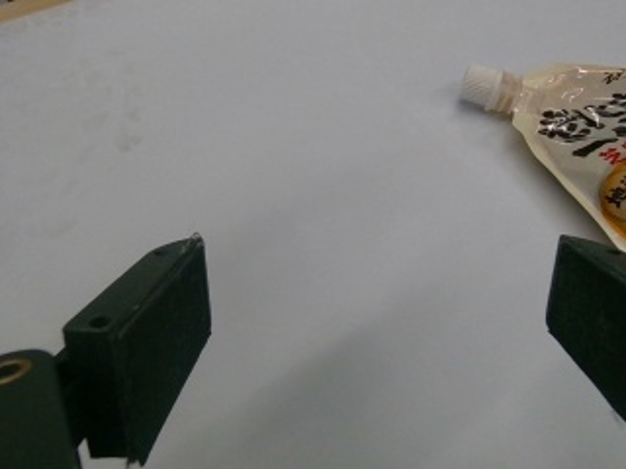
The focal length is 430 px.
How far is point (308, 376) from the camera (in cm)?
14.3
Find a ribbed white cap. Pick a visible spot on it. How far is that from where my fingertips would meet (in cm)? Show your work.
Where the fingertips would meet: pixel (371, 258), depth ~ 11.2 cm
Ribbed white cap: pixel (484, 79), depth ~ 20.4 cm
Forward = object depth - fingertip depth = 20.4 - 11.2 = 9.2 cm
Right of the fingertips ~ 6.3 cm
Down from the fingertips ~ -8.1 cm
Straight-line distance = sqrt(forward**2 + right**2 + down**2) = sqrt(9.2**2 + 6.3**2 + (-8.1)**2) = 13.8 cm
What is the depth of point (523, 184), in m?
0.185
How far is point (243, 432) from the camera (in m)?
0.133
